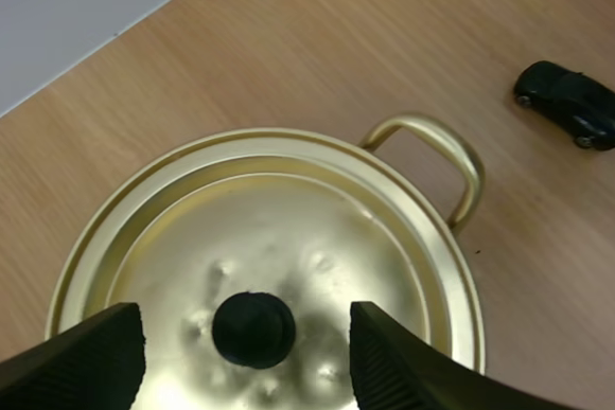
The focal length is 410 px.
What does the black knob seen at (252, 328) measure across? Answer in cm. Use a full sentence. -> Width-wise, the black knob seen at (252, 328) comes in at 3.1 centimetres.
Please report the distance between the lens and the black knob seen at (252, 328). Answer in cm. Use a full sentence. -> Seen from the camera, the black knob seen at (252, 328) lies at a depth of 13.9 centimetres.
